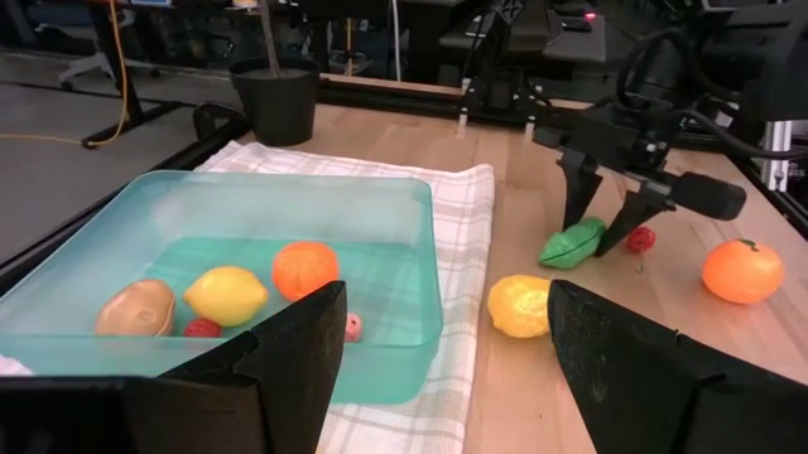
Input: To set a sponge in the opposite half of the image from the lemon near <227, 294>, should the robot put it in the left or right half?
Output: Right
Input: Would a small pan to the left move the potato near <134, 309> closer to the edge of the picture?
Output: No
